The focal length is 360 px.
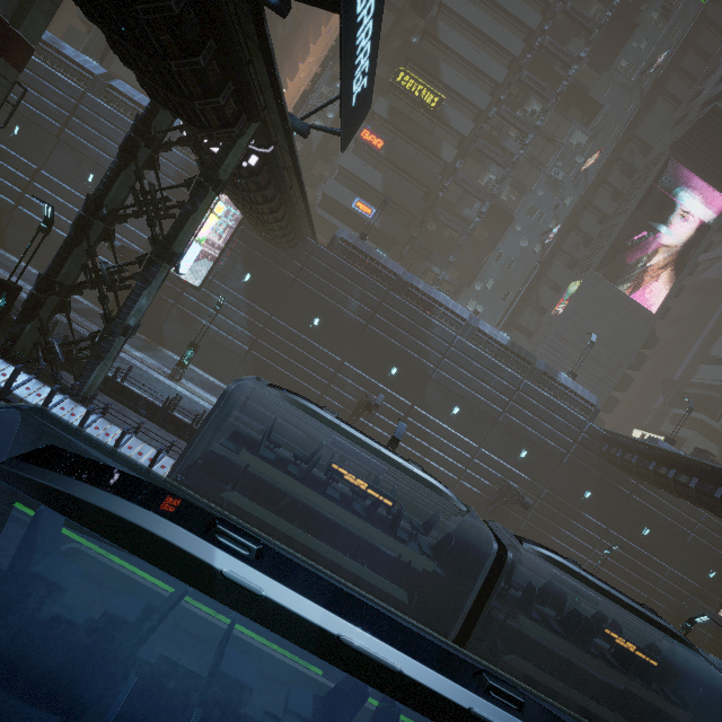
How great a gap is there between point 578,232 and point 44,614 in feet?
163

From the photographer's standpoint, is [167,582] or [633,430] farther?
[633,430]

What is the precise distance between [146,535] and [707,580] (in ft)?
138

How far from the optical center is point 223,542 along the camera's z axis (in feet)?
9.75

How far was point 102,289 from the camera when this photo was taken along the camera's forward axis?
39.2 feet

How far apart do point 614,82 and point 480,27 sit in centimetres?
1623

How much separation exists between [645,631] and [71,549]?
4037 centimetres

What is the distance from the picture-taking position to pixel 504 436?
27000mm

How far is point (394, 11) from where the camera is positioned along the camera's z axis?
3525cm

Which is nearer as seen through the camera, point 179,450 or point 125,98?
point 179,450

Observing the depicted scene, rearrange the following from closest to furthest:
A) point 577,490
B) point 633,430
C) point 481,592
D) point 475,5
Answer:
point 481,592 < point 577,490 < point 475,5 < point 633,430

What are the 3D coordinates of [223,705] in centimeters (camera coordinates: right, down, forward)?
(-142, 357, 374)

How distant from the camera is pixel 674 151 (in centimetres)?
3750

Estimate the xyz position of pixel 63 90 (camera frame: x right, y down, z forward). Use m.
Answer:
(-19.66, -17.87, 23.88)

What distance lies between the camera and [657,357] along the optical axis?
60.7m

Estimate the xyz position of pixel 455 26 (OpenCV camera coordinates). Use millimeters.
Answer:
(9035, -32082, 34625)

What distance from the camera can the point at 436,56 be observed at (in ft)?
113

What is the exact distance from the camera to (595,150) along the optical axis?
3866 centimetres

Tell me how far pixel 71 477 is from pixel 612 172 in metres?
53.1

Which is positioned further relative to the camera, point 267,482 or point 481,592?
point 267,482

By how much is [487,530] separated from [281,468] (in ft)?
19.6

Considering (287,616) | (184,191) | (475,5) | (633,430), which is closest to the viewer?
(287,616)

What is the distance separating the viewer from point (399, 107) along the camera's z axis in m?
34.8
